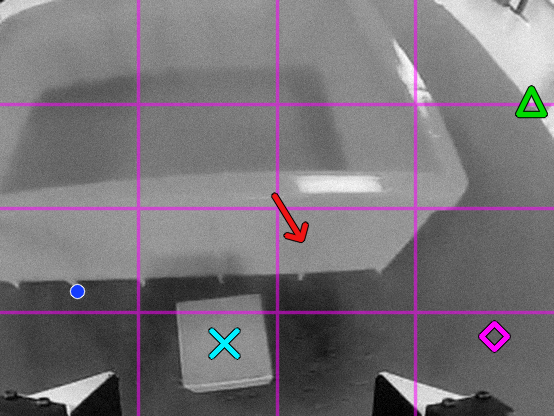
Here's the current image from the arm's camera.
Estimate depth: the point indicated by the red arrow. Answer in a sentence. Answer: I'd say 123 mm.
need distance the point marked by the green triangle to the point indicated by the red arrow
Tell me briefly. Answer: Somewhere around 2121 mm.
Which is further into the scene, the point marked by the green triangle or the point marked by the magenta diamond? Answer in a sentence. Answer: I think the point marked by the green triangle.
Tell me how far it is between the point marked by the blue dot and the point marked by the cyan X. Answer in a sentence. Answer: It's about 79 mm.
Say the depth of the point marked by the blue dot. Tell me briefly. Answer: Estimated at 138 mm.
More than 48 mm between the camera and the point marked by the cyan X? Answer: Yes.
